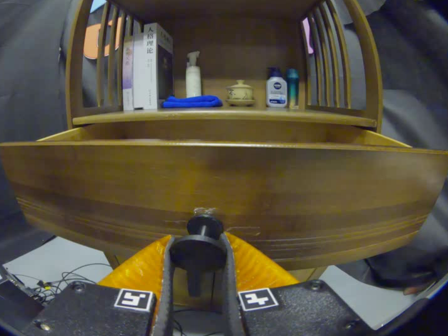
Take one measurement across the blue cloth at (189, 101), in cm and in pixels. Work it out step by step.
Physical size ≈ 14.7 cm
Endpoints: (162, 102), (221, 100)
Apparent size = √((221 − 162)² + (102 − 100)²) = 59 px
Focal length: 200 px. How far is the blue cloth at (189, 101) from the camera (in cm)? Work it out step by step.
Depth = focal length × physical size / apparent size = 200 × 14.7 / 59 = 49.8 cm
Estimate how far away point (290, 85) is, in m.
0.549
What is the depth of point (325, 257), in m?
0.144
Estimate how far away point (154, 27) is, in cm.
40.5
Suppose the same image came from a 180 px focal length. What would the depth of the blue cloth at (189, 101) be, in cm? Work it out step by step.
Depth = focal length × physical size / apparent size = 180 × 14.7 / 59 = 44.8 cm
